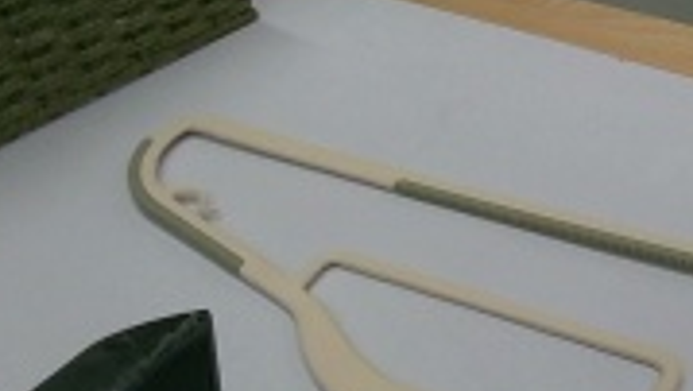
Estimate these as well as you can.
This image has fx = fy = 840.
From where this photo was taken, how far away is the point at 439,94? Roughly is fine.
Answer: 45 centimetres
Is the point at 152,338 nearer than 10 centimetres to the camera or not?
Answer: Yep
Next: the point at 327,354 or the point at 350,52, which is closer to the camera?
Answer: The point at 327,354
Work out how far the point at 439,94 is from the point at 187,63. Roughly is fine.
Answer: 15 centimetres
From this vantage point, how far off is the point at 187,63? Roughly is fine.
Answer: 52 centimetres
